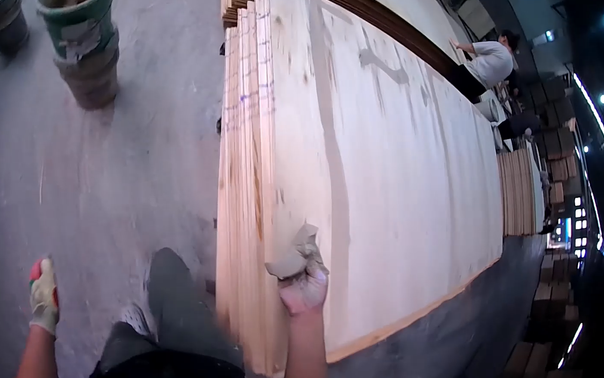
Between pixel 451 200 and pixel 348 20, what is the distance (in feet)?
3.122

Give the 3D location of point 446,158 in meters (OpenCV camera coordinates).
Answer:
(0.760, -0.163, 1.220)

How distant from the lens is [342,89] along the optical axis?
2.674ft

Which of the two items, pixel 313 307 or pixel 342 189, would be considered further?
pixel 342 189

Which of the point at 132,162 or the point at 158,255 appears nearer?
the point at 158,255

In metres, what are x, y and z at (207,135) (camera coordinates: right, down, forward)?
(-0.521, -0.302, 1.386)

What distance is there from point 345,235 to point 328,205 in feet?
0.350

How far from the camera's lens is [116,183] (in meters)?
1.032

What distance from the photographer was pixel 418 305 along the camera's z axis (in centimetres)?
95.5

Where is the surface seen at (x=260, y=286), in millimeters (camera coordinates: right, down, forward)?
(-106, 260, 662)

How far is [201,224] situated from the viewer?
129.3 centimetres

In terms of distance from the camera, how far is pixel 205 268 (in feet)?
4.168

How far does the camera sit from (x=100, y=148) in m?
1.012

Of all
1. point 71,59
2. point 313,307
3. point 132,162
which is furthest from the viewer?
point 132,162

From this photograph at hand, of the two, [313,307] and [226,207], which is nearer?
[313,307]

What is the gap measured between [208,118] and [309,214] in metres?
1.014

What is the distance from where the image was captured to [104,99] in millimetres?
983

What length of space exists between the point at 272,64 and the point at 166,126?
2.709ft

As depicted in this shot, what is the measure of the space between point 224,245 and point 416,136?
878 mm

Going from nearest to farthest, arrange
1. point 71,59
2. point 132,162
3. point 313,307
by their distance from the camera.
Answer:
1. point 313,307
2. point 71,59
3. point 132,162

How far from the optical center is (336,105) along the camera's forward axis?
78.9cm

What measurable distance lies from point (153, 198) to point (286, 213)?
0.843m

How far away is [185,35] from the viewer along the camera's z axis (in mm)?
1324
